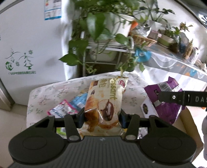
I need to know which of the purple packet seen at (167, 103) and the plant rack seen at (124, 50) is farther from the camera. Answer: the plant rack
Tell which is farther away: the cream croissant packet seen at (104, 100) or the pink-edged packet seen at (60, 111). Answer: the pink-edged packet
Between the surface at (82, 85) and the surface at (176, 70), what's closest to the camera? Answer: the surface at (82, 85)
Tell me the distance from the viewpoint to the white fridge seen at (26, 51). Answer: 28.4 cm
